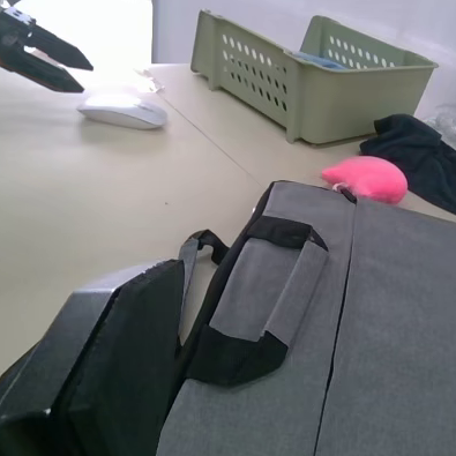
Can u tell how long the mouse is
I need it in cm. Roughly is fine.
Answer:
Best guess, 10 cm.
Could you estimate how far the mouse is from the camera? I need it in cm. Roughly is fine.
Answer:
57 cm, roughly.
